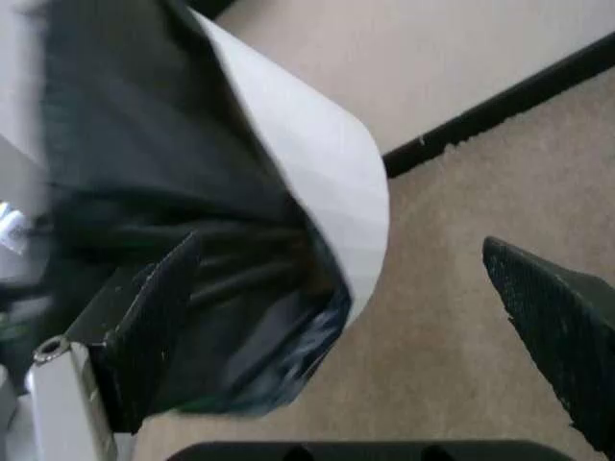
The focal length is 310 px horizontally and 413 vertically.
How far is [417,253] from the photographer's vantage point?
58.8 cm

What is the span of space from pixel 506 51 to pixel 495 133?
0.117m

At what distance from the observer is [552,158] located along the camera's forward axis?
1.742 ft

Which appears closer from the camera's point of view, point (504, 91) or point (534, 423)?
point (534, 423)

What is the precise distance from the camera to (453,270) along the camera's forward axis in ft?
1.762

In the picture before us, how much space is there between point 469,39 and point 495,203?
218mm

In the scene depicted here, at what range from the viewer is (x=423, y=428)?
1.480 feet

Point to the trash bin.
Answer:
(318,162)

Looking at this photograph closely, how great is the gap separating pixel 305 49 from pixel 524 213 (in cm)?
42.7

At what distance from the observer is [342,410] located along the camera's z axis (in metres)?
0.525

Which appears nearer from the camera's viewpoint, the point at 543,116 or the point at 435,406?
the point at 435,406

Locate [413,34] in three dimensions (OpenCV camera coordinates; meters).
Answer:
(0.190, -0.254, 0.528)

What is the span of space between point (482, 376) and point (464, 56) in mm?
405

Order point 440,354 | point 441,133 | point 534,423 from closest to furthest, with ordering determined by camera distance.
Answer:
point 534,423 → point 440,354 → point 441,133

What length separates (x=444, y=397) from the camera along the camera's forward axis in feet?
1.495

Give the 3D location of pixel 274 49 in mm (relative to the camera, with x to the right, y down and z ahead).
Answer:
(-49, -242, 548)

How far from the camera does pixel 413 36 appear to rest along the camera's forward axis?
53.1cm

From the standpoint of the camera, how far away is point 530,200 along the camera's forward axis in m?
0.519
